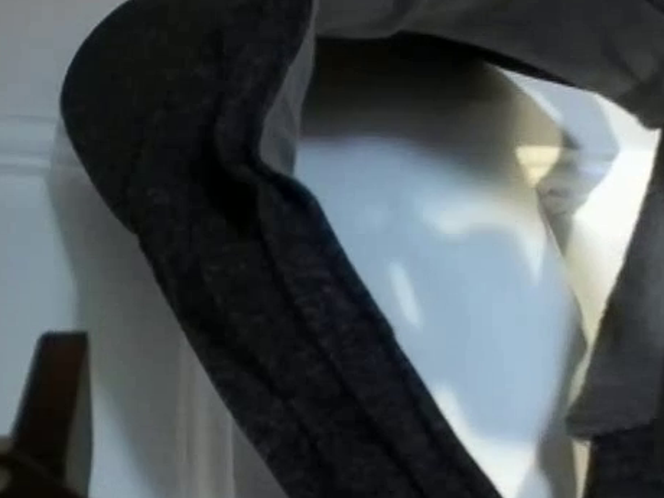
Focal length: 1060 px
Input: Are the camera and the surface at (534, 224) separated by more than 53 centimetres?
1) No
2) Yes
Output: 1
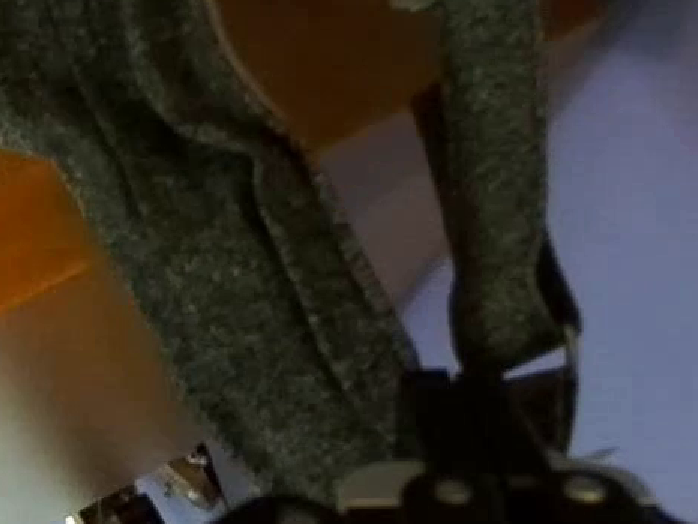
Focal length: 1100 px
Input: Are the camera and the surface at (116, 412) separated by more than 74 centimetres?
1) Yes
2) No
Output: 2
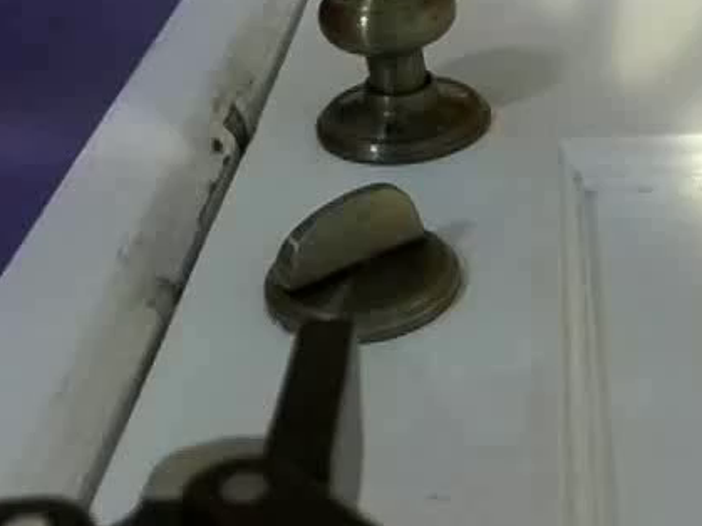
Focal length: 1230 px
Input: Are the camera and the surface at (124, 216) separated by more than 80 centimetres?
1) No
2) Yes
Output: 1
